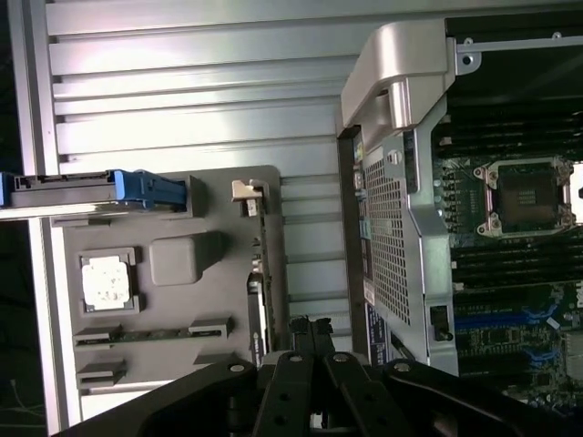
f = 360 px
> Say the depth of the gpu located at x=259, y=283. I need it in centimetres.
About 28.5 cm
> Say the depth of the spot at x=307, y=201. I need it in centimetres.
About 36.3 cm
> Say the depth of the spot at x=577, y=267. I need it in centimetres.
About 34.6 cm
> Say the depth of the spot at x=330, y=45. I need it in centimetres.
About 35.7 cm
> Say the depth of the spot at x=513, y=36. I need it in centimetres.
About 19.5 cm
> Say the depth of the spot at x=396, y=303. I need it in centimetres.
About 24.9 cm
